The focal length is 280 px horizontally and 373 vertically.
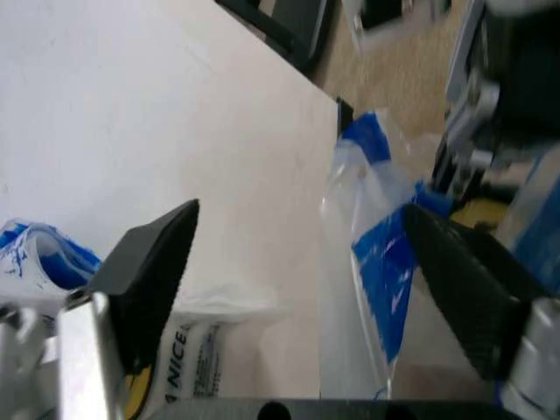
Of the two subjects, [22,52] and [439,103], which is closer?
[22,52]

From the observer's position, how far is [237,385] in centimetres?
40.8

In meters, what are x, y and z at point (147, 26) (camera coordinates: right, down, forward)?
(-0.213, -0.230, 0.458)

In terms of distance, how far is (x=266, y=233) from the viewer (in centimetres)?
50.6

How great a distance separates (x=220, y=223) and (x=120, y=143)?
0.168 meters

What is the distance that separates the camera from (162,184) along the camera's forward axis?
0.419 meters

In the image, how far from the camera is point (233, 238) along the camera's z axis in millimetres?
466

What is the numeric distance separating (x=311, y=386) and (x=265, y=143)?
34.2cm

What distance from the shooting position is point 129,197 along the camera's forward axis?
1.278 feet

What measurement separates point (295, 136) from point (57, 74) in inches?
15.79

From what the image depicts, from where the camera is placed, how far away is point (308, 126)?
0.631 meters

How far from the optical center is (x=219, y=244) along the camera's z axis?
0.450 metres

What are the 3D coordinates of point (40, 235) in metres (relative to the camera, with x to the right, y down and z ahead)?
(-0.209, 0.014, 0.247)

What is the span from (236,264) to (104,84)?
27.7 centimetres

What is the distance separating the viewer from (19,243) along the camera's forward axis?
0.742ft

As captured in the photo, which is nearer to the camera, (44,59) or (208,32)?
(44,59)

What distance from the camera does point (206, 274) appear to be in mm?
428

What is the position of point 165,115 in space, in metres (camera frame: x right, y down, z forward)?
(-0.177, -0.117, 0.444)

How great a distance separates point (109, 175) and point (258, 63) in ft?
1.106

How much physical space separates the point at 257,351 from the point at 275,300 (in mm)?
70

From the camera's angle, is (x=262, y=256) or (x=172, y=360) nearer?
(x=172, y=360)
